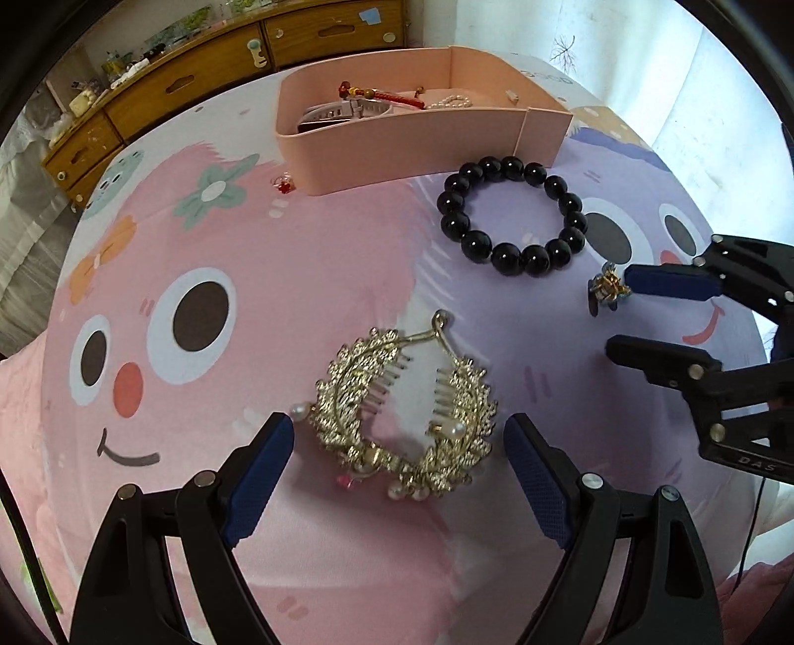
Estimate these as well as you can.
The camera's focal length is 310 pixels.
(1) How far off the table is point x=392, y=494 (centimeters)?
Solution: 0.0
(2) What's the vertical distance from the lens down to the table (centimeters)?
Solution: 12.5
